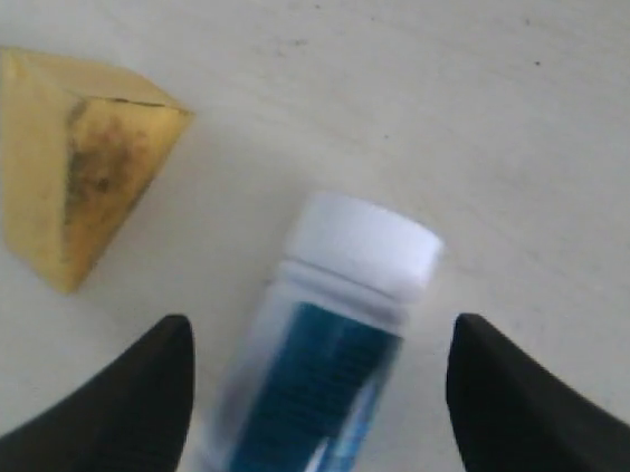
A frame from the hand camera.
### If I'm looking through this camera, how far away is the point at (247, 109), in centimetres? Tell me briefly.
The depth of the point at (247, 109) is 18.5 centimetres.

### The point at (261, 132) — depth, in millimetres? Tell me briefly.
The estimated depth of the point at (261, 132) from the camera is 182 millimetres.

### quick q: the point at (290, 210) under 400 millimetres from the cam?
yes

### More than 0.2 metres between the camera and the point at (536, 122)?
no

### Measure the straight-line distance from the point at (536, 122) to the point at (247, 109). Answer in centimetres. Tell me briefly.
Taking depth into account, the point at (536, 122) and the point at (247, 109) are 9.2 centimetres apart.

